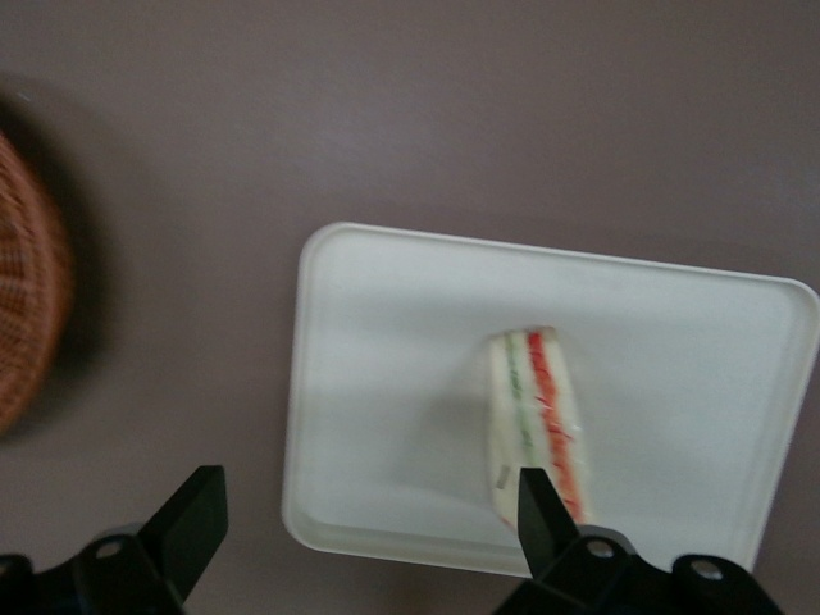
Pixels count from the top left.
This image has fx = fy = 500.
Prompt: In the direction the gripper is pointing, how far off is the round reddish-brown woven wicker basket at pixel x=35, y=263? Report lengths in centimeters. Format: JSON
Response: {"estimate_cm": 16.7}

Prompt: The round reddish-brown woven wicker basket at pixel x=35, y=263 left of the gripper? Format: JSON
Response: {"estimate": true}

